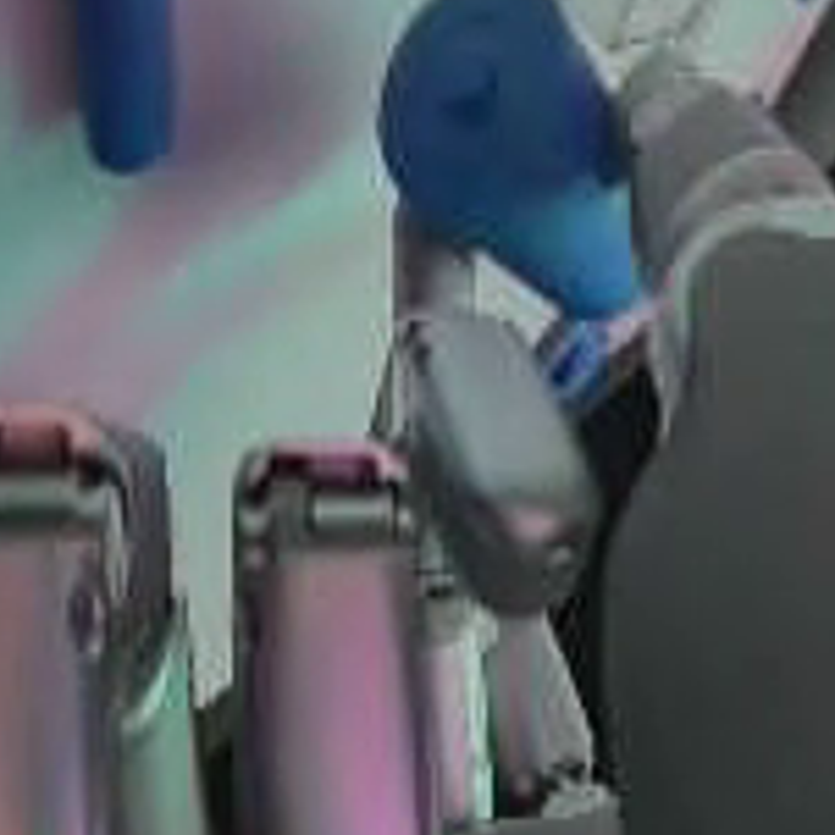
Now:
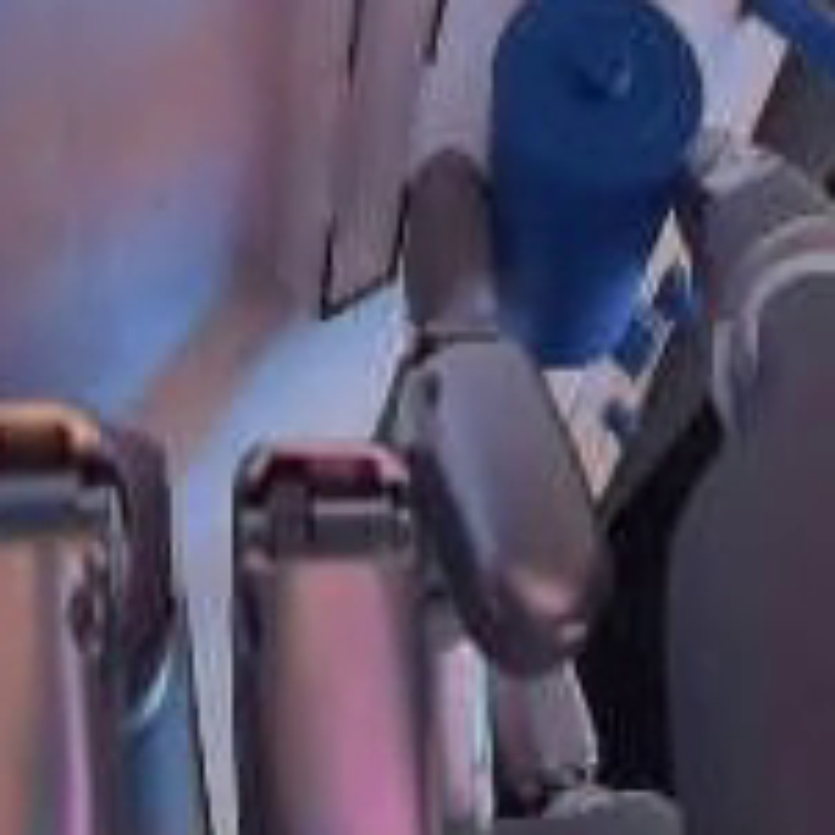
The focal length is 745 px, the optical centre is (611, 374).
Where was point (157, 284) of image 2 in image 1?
out of view
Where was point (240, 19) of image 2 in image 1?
out of view
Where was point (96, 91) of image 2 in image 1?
out of view
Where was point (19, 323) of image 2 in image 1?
out of view
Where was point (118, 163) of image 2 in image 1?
out of view
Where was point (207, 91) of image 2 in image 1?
out of view
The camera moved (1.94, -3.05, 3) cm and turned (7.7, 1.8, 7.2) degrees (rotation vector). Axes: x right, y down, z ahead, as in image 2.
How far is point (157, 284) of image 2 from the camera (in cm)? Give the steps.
In image 1: out of view, so can't triangulate
Estimated depth ≈ 10.0 cm
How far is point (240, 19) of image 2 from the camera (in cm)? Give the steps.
In image 1: out of view, so can't triangulate
Estimated depth ≈ 9.0 cm
